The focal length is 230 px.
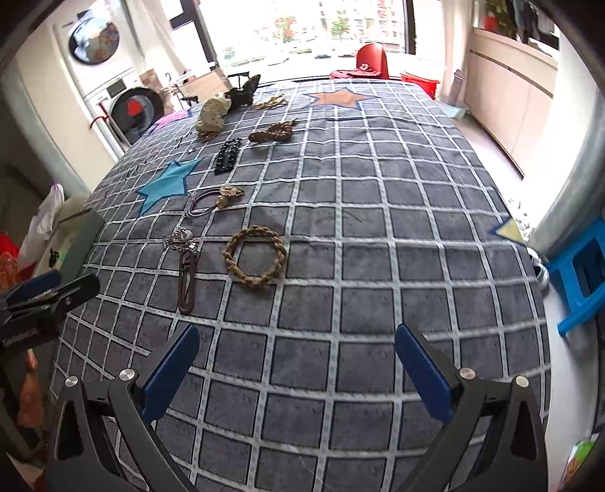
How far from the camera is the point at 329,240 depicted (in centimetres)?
18.7

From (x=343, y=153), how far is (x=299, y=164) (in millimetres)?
54

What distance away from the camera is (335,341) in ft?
0.473

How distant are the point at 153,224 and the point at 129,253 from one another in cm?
4.7

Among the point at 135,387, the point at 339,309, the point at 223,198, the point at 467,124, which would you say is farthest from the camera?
the point at 467,124

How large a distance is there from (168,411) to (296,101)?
49.8 centimetres

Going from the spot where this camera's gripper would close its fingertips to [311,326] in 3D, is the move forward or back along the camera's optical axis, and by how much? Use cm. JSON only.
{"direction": "forward", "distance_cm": 2.3}

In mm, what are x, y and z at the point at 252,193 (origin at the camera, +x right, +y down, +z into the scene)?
(-46, -68, 235)

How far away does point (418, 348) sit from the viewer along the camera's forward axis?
0.266ft

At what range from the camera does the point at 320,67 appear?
1.550m

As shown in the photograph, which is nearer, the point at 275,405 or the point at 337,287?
the point at 275,405

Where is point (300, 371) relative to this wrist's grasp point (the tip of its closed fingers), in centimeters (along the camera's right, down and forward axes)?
(0.1, 3.6, 0.8)

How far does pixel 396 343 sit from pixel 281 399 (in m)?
0.080

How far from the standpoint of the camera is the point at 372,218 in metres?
0.192

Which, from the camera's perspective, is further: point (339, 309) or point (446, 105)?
point (446, 105)

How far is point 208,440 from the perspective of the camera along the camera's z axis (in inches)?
4.55

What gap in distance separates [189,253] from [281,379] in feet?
0.449

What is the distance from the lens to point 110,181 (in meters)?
0.378

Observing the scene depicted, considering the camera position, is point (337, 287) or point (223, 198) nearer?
point (337, 287)

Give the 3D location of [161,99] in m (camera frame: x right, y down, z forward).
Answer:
(-1.094, -1.292, 1.320)

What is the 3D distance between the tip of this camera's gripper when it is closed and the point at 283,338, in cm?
2.9

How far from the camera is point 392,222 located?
18.6cm

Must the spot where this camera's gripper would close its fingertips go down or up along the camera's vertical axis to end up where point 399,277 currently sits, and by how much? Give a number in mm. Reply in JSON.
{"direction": "up", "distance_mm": 22}

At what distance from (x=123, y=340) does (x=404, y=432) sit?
0.241 meters

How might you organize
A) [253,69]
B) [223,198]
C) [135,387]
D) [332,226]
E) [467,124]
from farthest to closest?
[253,69] > [467,124] > [223,198] > [332,226] > [135,387]

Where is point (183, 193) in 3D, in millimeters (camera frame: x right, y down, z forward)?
(-144, -83, 266)

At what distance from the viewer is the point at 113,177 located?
38.5cm
